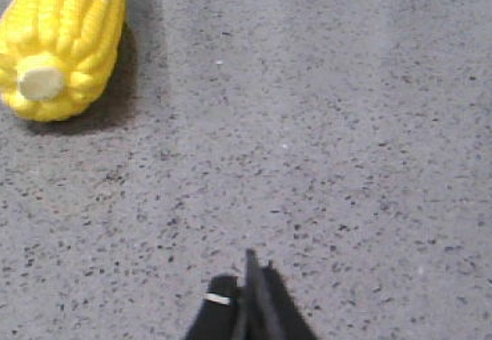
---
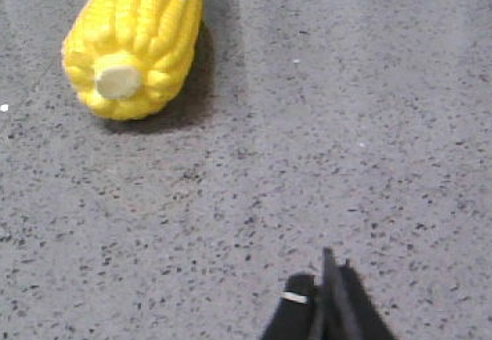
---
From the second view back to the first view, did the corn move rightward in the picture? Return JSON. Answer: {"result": "no"}
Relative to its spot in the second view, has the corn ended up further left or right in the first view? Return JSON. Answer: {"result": "left"}
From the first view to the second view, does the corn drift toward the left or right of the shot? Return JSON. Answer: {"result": "right"}
